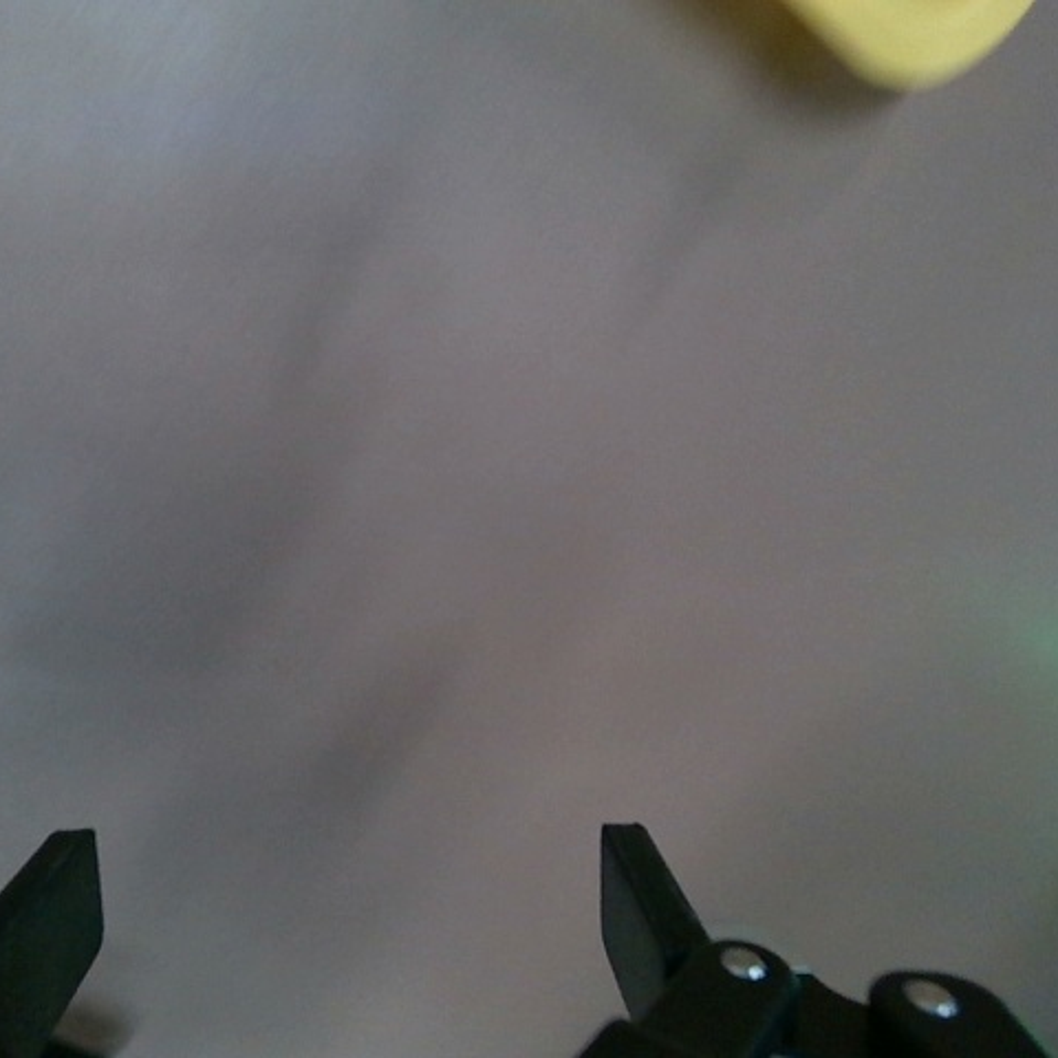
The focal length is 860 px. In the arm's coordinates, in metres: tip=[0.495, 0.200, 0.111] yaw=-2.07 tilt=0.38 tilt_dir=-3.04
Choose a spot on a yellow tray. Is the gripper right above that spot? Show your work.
Yellow tray: at (898, 34)
Going straight down, the gripper lands at: (285, 576)
Offset right in the image ≈ 0.163 m
Offset up in the image ≈ 0.149 m
Image right, in the arm's axes = (cos(yaw), sin(yaw)) = (cos(-2.07), sin(-2.07)) = (-0.479, -0.878)
Image up, in the arm's axes = (-sin(yaw), cos(yaw)) = (0.878, -0.479)
Move = offset right × image right + offset up × image up = 0.163 × (-0.479, -0.878) + 0.149 × (0.878, -0.479) = (0.053, -0.214) m
New position = tip + move = (0.495, 0.200) + (0.053, -0.214) = (0.548, -0.014) m
Distance to move = √(0.053² + (-0.214)²) = 0.220 m
Lined up (within 0.02 m)? 0.220 ≥ 0.02, so no
